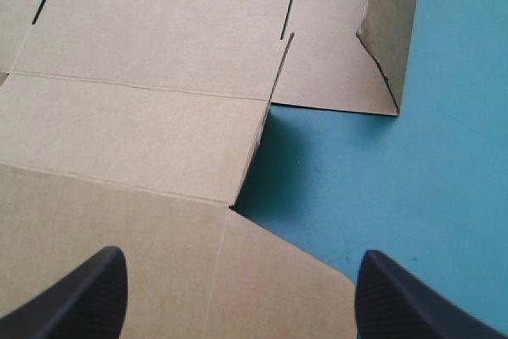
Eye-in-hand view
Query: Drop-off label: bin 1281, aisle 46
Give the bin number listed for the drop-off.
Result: The drop-off bin is number 1281.
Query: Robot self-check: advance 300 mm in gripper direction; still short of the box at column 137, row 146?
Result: No.
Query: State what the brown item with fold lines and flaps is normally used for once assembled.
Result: Holding or shipping things
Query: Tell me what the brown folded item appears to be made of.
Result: Cardboard
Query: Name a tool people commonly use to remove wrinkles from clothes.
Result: An iron
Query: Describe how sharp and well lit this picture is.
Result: The picture is fairly clear and evenly lit, with soft shadows.
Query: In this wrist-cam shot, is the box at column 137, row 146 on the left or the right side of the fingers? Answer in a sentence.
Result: Relative to the end effector, the box at column 137, row 146 falls on the left.
